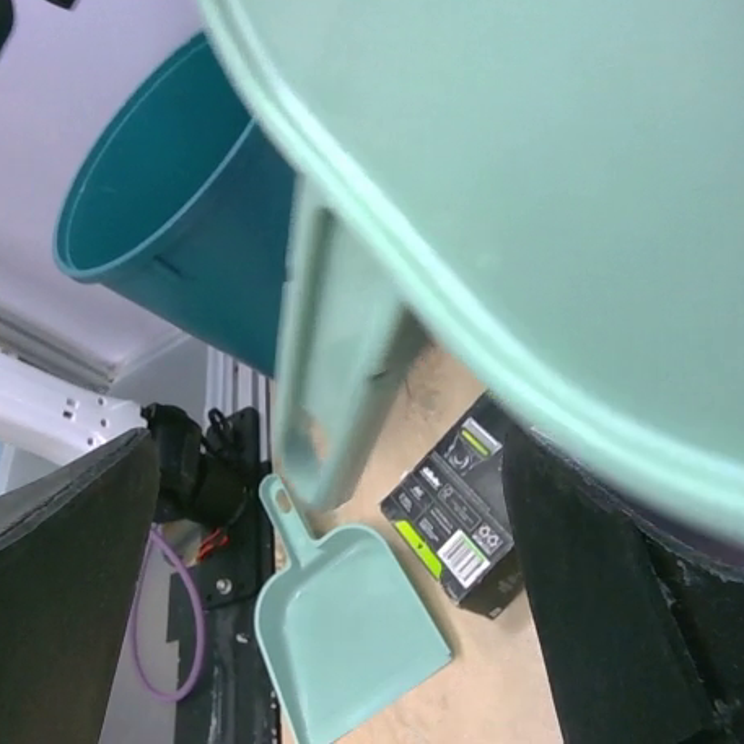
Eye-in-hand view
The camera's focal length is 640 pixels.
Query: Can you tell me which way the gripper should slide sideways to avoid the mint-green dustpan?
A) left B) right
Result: A
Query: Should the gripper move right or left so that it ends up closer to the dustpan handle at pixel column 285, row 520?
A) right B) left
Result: B
